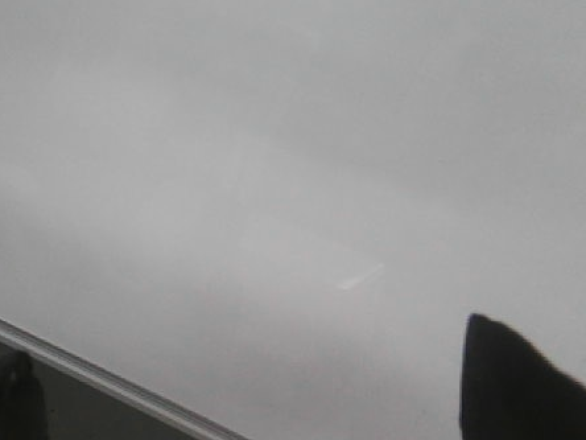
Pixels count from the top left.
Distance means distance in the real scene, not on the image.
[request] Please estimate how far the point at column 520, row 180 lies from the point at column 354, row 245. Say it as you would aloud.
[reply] Eight centimetres
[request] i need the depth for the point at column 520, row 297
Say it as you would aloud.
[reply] Twenty-nine centimetres
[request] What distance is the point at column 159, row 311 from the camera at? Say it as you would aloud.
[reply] Thirty-six centimetres
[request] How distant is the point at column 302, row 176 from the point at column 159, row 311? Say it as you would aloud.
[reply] Thirteen centimetres
